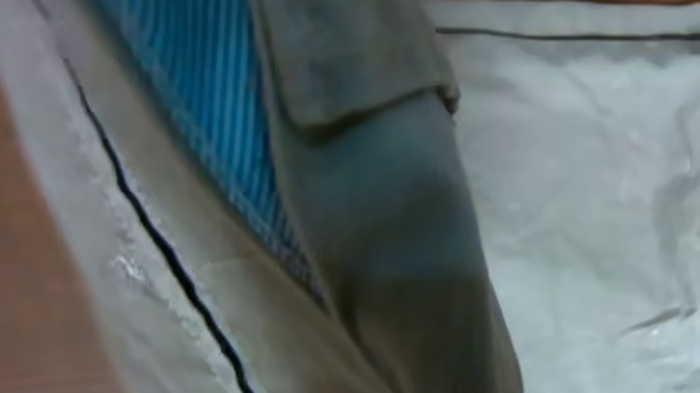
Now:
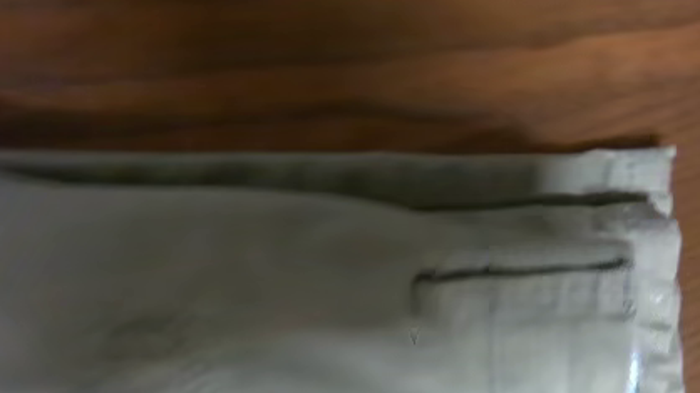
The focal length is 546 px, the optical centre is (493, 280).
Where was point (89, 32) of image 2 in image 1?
out of view
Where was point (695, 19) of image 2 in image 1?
out of view
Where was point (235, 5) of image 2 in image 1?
out of view
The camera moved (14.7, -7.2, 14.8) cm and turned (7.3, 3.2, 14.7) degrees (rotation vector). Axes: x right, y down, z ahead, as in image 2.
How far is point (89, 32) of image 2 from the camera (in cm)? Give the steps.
In image 1: out of view, so can't triangulate
Depth by eye ≈ 13.3 cm
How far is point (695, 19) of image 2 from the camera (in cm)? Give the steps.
In image 1: out of view, so can't triangulate
Depth by eye ≈ 18.4 cm
